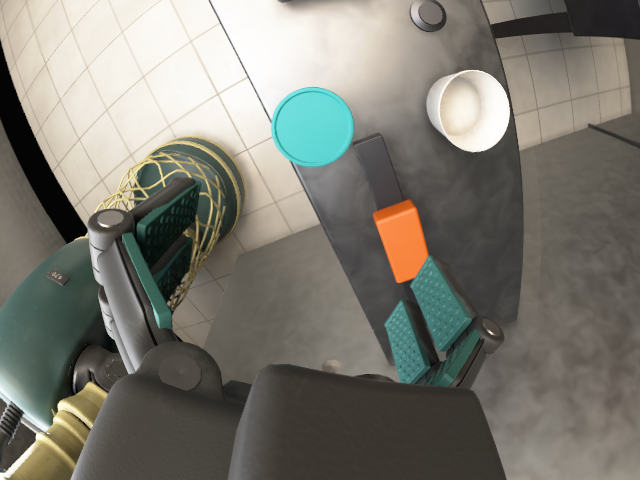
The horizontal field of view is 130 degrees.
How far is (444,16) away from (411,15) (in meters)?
0.046

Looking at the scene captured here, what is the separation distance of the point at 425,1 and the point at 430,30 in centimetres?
4.1

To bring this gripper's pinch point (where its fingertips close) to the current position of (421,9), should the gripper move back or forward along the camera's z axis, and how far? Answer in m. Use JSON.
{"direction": "forward", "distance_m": 0.115}

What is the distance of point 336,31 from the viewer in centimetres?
28.3

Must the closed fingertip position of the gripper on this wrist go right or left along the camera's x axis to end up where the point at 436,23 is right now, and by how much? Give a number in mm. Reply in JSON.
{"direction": "right", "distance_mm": 154}

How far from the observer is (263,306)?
1.070 m

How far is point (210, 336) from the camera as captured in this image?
41.00 inches

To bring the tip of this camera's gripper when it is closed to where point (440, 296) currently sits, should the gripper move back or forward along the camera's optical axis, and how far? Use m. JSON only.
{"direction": "back", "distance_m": 0.023}

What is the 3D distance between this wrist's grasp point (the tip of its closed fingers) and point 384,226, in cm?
25.5

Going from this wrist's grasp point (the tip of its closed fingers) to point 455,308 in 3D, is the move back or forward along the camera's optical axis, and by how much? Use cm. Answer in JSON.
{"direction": "back", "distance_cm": 3.5}

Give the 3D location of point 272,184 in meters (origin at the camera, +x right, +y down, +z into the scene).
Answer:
(-0.230, -0.269, 1.335)

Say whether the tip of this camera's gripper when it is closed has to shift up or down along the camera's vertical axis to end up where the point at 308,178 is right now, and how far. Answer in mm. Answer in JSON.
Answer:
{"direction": "up", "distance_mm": 98}

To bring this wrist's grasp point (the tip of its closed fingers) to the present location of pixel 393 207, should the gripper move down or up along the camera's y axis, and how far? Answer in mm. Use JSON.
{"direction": "up", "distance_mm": 57}

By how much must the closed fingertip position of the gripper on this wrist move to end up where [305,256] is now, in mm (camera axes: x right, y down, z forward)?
(-57, 62, 1109)

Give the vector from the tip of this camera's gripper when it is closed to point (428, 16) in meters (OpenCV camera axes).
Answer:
(0.143, -0.290, 0.120)

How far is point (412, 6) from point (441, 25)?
4.5 centimetres

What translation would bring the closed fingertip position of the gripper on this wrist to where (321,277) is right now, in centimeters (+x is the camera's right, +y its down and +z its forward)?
(1.3, 13.2, 93.6)

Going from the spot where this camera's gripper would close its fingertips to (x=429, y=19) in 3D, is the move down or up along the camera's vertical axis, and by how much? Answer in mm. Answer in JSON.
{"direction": "up", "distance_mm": 287}

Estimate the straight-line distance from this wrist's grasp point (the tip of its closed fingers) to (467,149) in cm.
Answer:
28.5

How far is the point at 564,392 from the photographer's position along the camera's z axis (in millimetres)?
367
